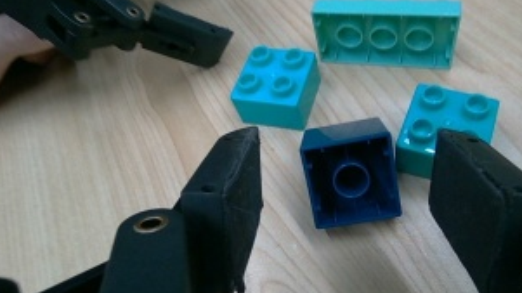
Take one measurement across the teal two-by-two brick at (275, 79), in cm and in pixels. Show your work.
Physical size ≈ 3.6 cm
Endpoints: (270, 124), (280, 49)
Size in pixels = √((280 - 270)² + (124 - 49)²) = 76 px
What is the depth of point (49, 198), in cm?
17.7
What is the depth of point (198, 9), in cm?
23.7
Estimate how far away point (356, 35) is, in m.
0.18
